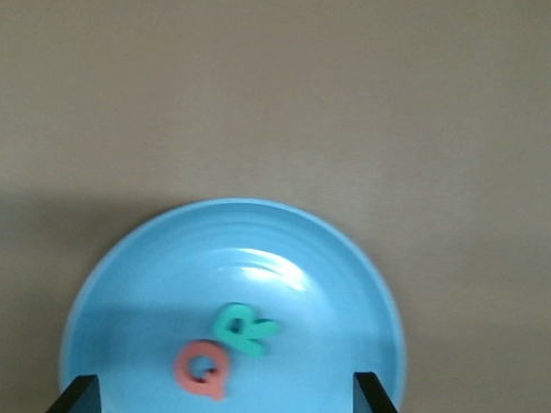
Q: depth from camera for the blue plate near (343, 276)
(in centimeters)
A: About 27 centimeters
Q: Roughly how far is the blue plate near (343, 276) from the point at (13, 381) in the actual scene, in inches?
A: About 8 inches
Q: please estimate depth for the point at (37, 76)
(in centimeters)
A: About 26 centimeters
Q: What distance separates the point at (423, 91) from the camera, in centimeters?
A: About 29 centimeters
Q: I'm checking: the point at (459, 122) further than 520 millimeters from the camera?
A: No
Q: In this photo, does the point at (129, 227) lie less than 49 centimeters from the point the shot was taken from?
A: Yes
